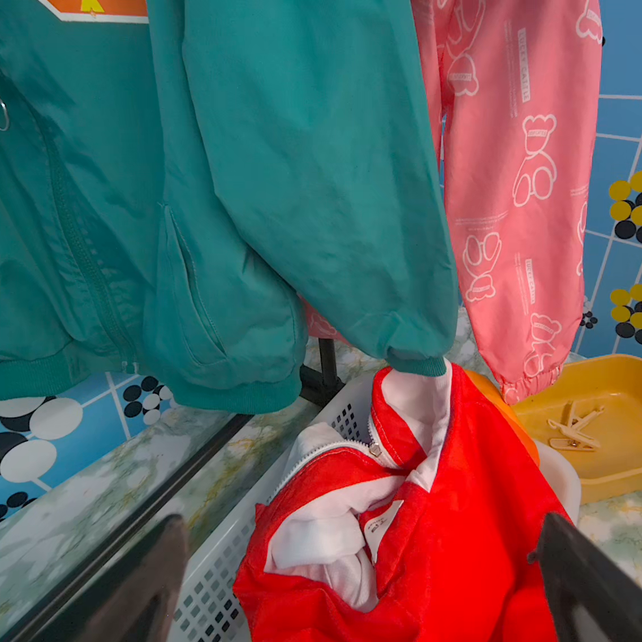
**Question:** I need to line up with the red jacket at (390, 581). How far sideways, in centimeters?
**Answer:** right 2.7

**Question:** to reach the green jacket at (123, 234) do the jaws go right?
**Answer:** no

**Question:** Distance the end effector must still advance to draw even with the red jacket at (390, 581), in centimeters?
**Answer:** 10.8

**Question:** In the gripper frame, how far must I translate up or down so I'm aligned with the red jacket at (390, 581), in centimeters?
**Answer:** down 20.2

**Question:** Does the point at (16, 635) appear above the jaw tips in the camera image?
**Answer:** no

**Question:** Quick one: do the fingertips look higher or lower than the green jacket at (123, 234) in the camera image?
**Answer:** lower

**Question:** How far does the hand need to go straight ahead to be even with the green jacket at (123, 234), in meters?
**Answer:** 0.197

